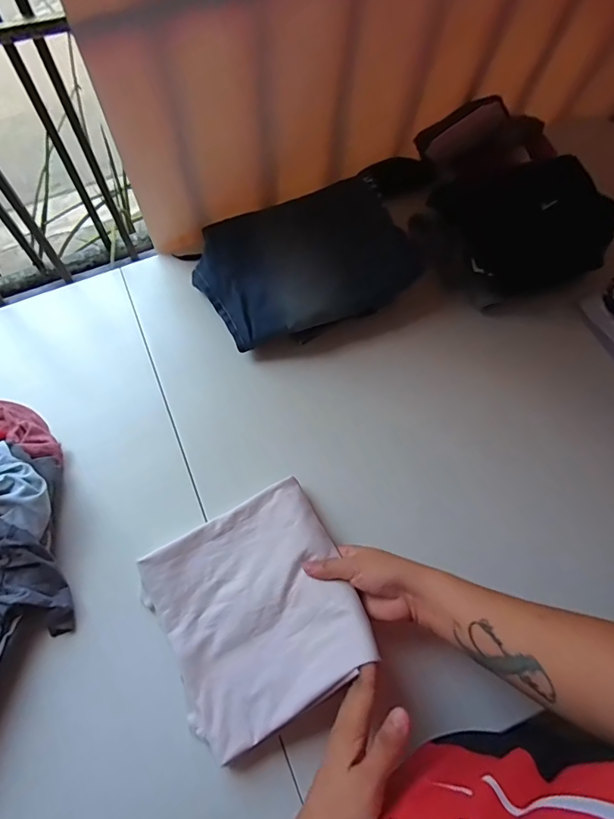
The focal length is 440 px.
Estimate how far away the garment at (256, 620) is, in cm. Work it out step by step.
Edge pixels: (201, 525), (305, 710)
Real size: about 23.2 cm
Apparent size = sqrt((305 - 201)^2 + (710 - 525)^2) = 212 px
Distance = focal length * real size / apparent size = 440 * 23.2 / 212 = 48.2 cm
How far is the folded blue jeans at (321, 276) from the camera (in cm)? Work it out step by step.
Edge pixels: (206, 297), (403, 231)
Real size: about 30.0 cm
Apparent size = sqrt((403 - 206)^2 + (297 - 231)^2) = 208 px
Distance = focal length * real size / apparent size = 440 * 30.0 / 208 = 63.5 cm
